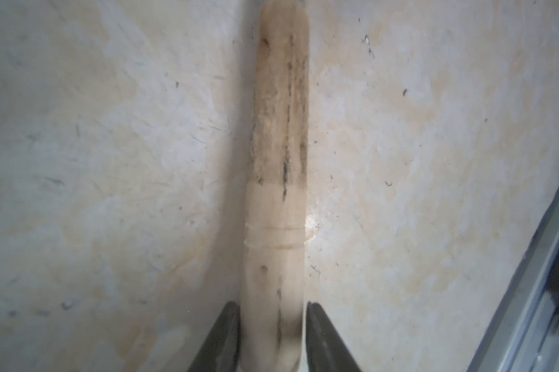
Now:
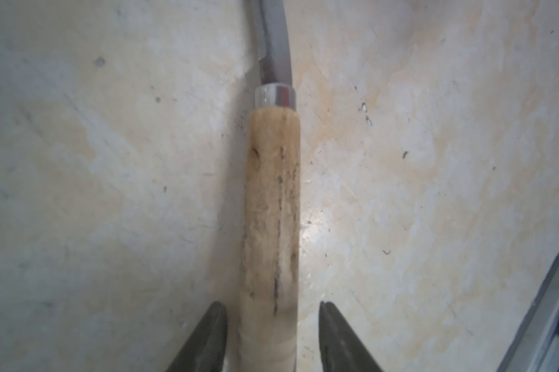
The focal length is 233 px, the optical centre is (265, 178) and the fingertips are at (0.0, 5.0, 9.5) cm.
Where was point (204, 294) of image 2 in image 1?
[214, 196]
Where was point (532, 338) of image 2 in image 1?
[524, 292]
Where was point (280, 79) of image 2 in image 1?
out of view
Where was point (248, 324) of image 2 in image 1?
[256, 212]
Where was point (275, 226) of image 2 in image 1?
[284, 110]
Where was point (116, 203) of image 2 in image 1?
[128, 89]
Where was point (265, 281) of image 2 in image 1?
[274, 166]
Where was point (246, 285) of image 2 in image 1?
[254, 173]
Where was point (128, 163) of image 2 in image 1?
[142, 52]
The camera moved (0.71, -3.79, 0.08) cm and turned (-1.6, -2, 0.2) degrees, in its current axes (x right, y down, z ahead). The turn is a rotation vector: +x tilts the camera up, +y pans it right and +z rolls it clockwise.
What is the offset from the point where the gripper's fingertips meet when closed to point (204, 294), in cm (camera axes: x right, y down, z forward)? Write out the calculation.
Same point in image 1: (214, 196)
Lens distortion: small
Without the rotation = (214, 196) rotated by (1.6, 2, -0.2) degrees = (223, 190)
Disparity in y = 190 - 294 = -104 px
Pixels from centre = 190 - 178 = 12 px
Depth = (focal length * move down - pixels from centre * move ahead) / disparity = (233 * (-3.79) - 12 * 0.08) / (-104) = (-883.07 - 0.96) / (-104) = -884.03 / (-104) = 8.5 cm
Right of the camera ~ -2.2 cm
Down from the camera ~ 4.0 cm
Offset = (right, down, depth) - fingertips = (-2.2, 4.0, 8.5) - (0.0, 5.0, 9.5) = (-2.2, -1.0, -1.0) cm
Between the fingers? maybe
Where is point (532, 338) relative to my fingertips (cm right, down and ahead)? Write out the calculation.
Same point in image 1: (524, 292)
Lens distortion: small
Without the rotation = (524, 292) rotated by (1.6, 2, -0.2) degrees = (540, 288)
Disparity in y = 288 - 338 = -50 px
Pixels from centre = 288 - 178 = 110 px
Depth = (focal length * move down - pixels from centre * move ahead) / disparity = (233 * (-3.79) - 110 * 0.08) / (-50) = (-883.07 - 8.8) / (-50) = -891.87 / (-50) = 17.8 cm
Right of the camera ~ 20.7 cm
Down from the camera ~ 11.5 cm
Offset = (right, down, depth) - fingertips = (20.7, 11.5, 17.8) - (0.0, 5.0, 9.5) = (20.7, 6.5, 8.3) cm
Between the fingers? no
